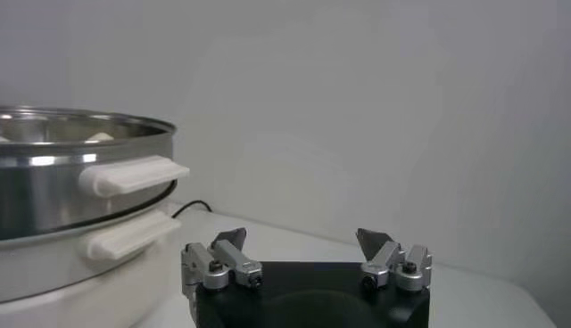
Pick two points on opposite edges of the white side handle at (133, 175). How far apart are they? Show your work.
Real size: about 9.4 cm
Edges: (80, 185), (187, 167)
Size in the image = sqrt((187 - 80)^2 + (185 - 167)^2) = 109 px
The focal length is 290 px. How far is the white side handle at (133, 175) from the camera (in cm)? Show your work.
Distance = focal length * real size / size in the image = 290 * 9.4 / 109 = 25.0 cm
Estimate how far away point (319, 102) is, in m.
0.55
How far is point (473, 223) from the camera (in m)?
0.51
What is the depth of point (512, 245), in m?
0.50
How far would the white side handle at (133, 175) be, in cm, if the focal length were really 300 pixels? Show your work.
Distance = focal length * real size / size in the image = 300 * 9.4 / 109 = 25.9 cm
